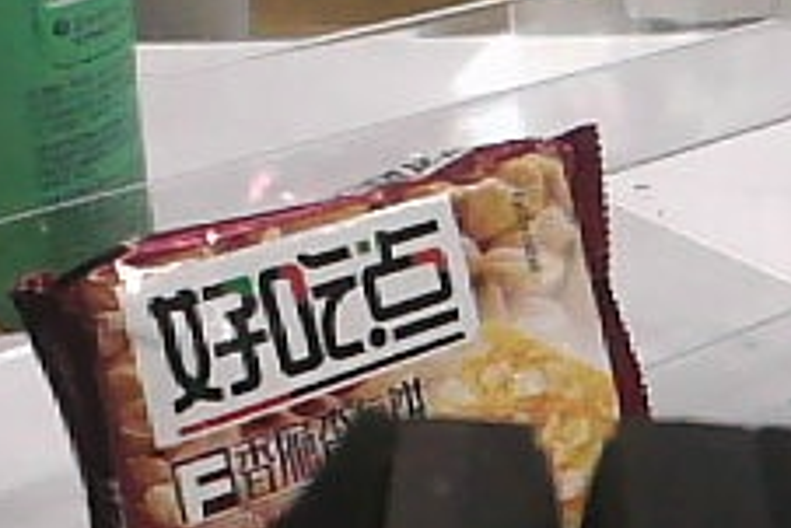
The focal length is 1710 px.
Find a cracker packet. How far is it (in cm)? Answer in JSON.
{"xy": [358, 389], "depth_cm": 37.2}
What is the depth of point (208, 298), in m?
0.353
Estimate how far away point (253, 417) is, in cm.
35.7
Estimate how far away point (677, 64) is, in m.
0.482
